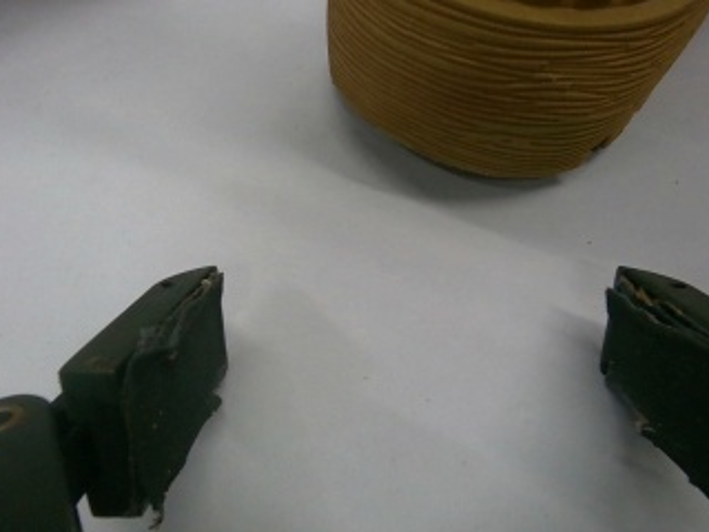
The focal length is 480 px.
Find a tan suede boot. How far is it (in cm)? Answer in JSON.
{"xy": [506, 76], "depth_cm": 9.5}
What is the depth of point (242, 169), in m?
0.128
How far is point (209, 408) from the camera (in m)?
0.092
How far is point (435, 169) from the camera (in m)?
0.128
